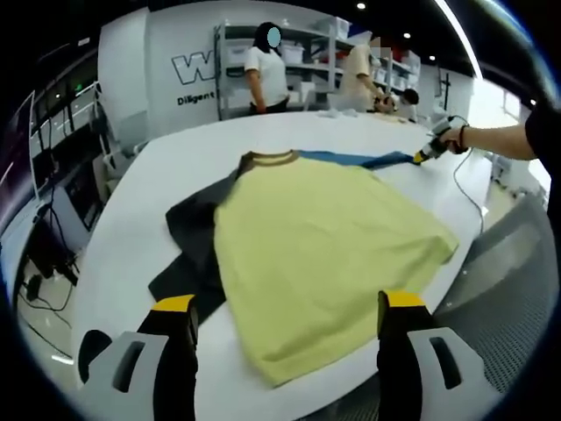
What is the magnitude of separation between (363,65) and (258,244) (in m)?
1.710

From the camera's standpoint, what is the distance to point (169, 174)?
418mm

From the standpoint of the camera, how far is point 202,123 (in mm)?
2233

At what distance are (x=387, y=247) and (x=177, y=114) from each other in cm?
274.7

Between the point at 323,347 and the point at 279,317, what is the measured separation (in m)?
0.051

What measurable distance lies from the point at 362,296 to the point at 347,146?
19.37 inches

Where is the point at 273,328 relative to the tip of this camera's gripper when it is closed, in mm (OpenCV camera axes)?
(-8, 57, 21)

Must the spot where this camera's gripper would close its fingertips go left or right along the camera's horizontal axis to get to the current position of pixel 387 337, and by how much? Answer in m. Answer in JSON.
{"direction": "right", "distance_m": 0.047}

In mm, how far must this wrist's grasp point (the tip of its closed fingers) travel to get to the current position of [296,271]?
78

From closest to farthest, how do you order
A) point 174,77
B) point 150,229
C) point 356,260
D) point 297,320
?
point 297,320, point 356,260, point 150,229, point 174,77

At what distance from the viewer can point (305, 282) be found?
186 millimetres

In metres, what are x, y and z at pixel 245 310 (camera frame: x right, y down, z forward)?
(-0.038, 0.098, 0.162)

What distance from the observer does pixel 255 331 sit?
0.142 m

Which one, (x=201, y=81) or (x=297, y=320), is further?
(x=201, y=81)

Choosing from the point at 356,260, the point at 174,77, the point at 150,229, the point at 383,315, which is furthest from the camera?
the point at 174,77

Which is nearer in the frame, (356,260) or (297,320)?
(297,320)

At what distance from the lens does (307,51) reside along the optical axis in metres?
2.256

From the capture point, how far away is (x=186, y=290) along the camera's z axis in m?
0.173

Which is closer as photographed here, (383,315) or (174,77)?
(383,315)

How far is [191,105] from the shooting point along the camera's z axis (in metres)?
2.028

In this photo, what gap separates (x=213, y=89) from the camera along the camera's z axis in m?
2.051

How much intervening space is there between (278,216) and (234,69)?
2.454 meters

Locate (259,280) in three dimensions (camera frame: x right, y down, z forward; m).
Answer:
(-0.028, 0.075, 0.190)

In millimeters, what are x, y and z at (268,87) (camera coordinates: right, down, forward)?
(-137, -1041, 1329)

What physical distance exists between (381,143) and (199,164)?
0.639 meters

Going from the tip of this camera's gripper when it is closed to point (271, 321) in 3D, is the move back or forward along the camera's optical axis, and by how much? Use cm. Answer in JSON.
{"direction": "forward", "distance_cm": 2.7}

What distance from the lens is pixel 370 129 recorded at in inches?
31.78
